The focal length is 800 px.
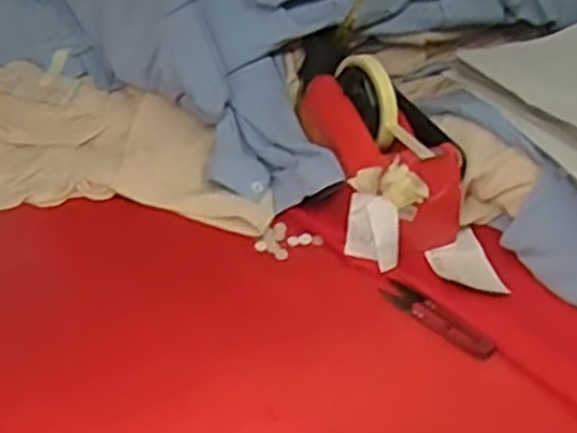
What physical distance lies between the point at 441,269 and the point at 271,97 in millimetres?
230

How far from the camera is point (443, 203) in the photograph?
2.215 feet

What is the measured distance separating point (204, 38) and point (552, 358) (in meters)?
0.420

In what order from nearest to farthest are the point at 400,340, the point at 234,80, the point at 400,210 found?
the point at 400,340 < the point at 400,210 < the point at 234,80

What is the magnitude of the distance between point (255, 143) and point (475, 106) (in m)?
0.205

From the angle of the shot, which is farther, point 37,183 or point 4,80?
point 4,80

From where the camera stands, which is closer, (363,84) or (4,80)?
(363,84)

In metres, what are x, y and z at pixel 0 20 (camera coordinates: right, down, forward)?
(-0.304, -0.207, 0.840)

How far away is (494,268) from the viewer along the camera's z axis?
26.73 inches

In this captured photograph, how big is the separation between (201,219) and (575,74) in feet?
1.312

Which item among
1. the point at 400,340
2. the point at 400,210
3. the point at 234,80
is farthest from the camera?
the point at 234,80

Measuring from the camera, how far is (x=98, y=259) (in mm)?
674

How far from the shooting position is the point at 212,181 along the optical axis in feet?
2.411

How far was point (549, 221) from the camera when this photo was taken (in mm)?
659

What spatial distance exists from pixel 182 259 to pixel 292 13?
0.877ft

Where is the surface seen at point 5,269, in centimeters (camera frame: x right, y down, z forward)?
(-23.6, 4.4, 66.5)

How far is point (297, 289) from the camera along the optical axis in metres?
0.655

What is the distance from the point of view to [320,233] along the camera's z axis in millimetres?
707

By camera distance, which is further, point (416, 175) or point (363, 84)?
point (363, 84)

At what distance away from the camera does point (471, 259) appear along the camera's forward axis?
2.278 ft

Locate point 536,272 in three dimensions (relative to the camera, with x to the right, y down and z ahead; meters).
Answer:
(0.204, 0.046, 0.665)

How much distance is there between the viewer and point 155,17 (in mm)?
760

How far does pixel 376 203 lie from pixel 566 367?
191 millimetres
